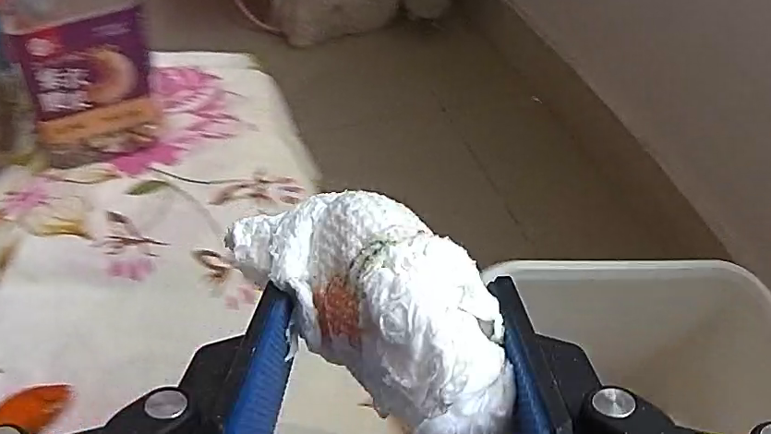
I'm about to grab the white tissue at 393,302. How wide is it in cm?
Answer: 3.1 cm
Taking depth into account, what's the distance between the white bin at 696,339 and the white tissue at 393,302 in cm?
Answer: 37.3 cm
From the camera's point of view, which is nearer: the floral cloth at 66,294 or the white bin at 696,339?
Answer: the floral cloth
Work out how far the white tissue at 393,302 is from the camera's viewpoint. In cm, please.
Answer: 9.3 cm
